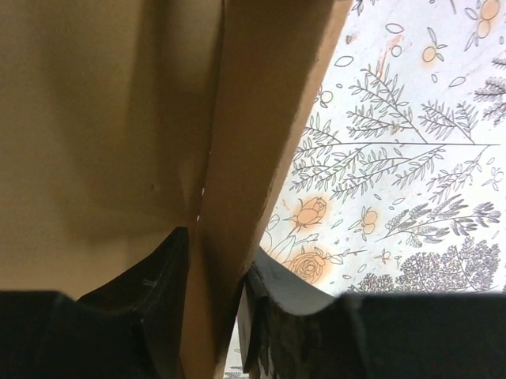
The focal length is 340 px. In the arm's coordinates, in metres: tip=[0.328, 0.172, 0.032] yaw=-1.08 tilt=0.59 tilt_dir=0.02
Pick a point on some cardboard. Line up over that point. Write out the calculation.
Cardboard: pixel (69, 110)
Spot straight below the gripper: (210, 235)
Gap right in the picture ≈ -0.051 m
Gap up in the picture ≈ 0.055 m
Picture right, in the arm's axes = (cos(yaw), sin(yaw)) = (cos(-1.08), sin(-1.08)) = (0.471, -0.882)
Picture up, in the arm's axes = (-sin(yaw), cos(yaw)) = (0.882, 0.471)
Move = gap right × picture right + gap up × picture up = -0.051 × (0.471, -0.882) + 0.055 × (0.882, 0.471) = (0.024, 0.071) m
Target = tip + move = (0.328, 0.172) + (0.024, 0.071) = (0.352, 0.243) m
Length of the move = √(0.024² + 0.071²) = 0.075 m
Lined up before the move (within 0.02 m)? 0.075 ≥ 0.02, so no
